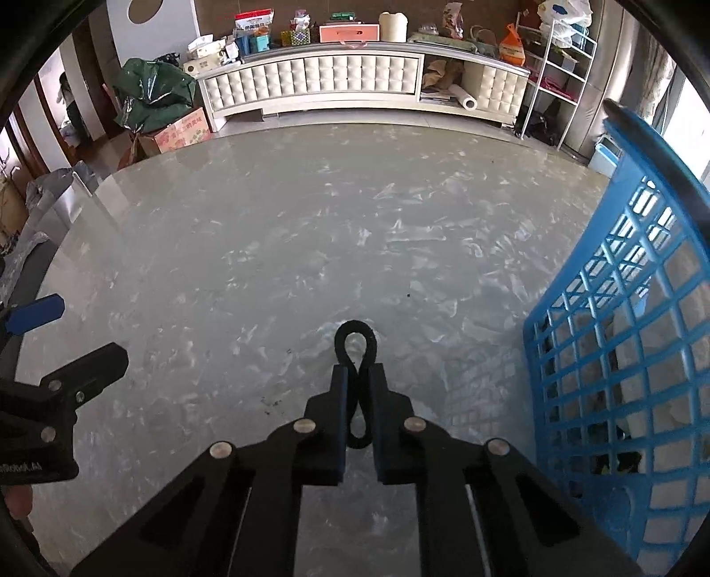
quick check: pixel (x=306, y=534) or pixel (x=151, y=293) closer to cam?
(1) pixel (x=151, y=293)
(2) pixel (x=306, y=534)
(2)
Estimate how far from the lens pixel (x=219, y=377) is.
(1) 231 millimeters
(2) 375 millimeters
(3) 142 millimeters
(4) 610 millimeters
(3)
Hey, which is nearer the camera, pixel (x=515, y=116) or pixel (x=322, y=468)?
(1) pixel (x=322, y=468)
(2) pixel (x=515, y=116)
(1)
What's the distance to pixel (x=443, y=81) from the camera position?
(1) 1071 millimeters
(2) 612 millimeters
(1)
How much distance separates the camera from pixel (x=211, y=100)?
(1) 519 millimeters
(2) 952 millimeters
(2)
